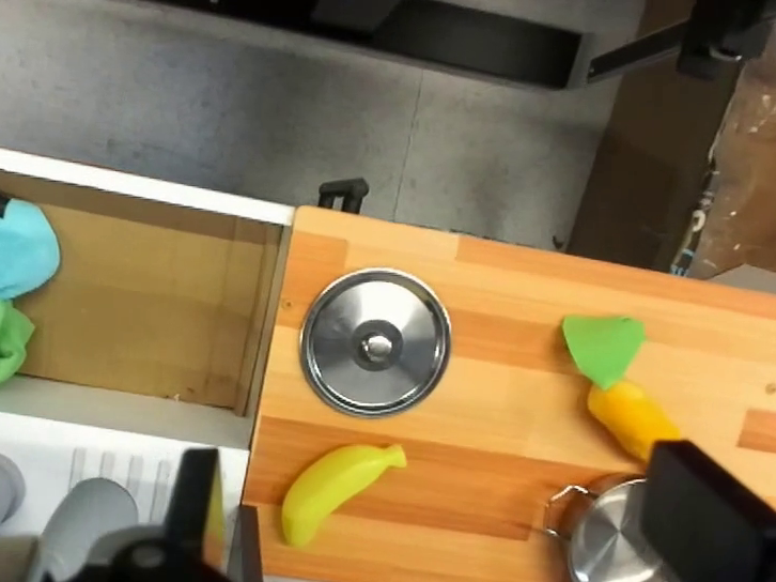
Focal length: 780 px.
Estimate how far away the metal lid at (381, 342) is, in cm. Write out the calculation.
Real span ≈ 9.6 cm
Edge pixels: (300, 342), (449, 342)
Span in pixels = 449 - 300 = 149 px
Depth = focal length × real span / span in pixels = 780 × 9.6 / 149 = 50.3 cm
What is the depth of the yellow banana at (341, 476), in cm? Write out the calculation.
Real span ≈ 7.9 cm
Edge pixels: (283, 524), (378, 448)
Span in pixels = √((378 - 283)² + (524 - 448)²) = 122 px
Depth = focal length × real span / span in pixels = 780 × 7.9 / 122 = 50.5 cm
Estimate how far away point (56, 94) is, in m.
1.058
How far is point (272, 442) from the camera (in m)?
0.513
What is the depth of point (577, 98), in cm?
110.7
